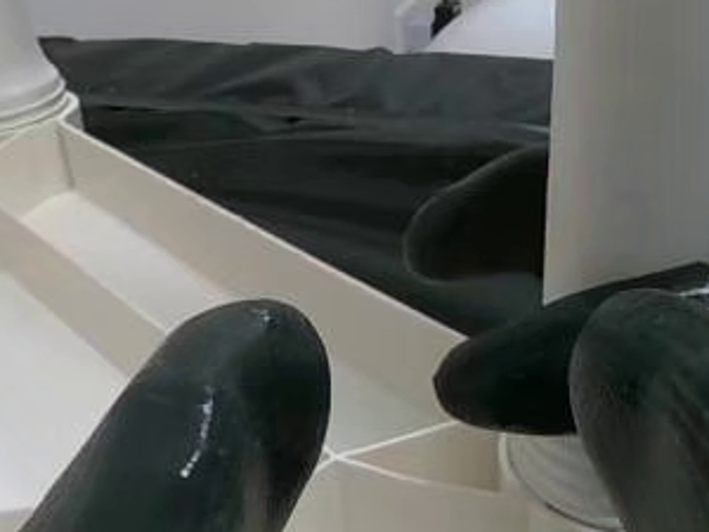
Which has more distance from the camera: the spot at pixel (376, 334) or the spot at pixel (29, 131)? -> spot at pixel (29, 131)
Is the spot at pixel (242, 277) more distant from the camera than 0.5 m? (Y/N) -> N
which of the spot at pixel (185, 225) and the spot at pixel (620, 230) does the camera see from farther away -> spot at pixel (185, 225)
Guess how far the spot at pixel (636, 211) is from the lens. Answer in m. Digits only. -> 0.158
